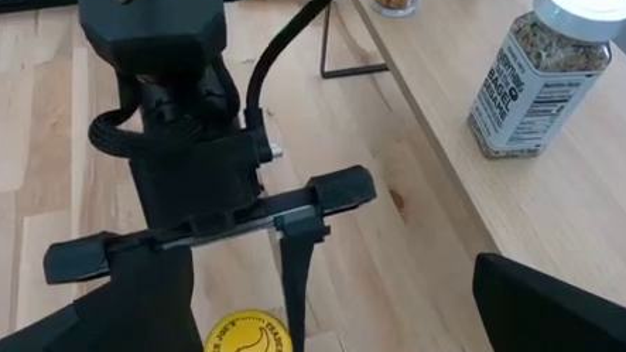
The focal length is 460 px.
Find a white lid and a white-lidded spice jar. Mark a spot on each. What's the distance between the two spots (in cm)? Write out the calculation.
White lid: at (584, 6), depth ≈ 22.3 cm
White-lidded spice jar: at (553, 58), depth ≈ 23.9 cm
Offset in the image plane ≈ 2.2 cm
Depth offset = 23.9 − 22.3 = 1.6 cm
Total distance = √(offset in the image plane² + depth offset²) = √(2.2² + 1.6²) = 2.7 cm
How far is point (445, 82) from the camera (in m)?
0.35
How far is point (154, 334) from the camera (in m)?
0.08
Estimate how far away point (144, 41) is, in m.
0.18
